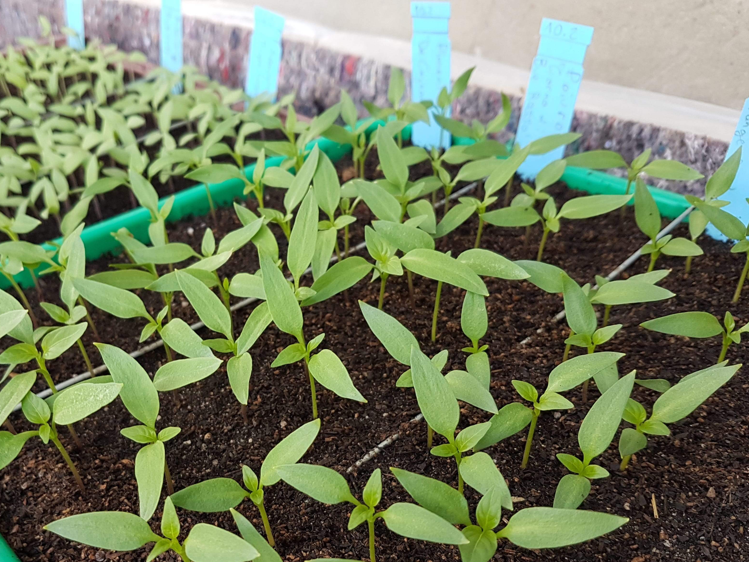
the pointed green leaf at (558, 526) width, estimated:
8 mm
grip width for the blue plastic plant label at (551, 89):
21 mm
real distance the blue plastic plant label at (551, 89) to the pointed green leaf at (558, 526):
229 mm
the blue plastic plant label at (551, 89) compared to the pointed green leaf at (558, 526), nearer:
the pointed green leaf
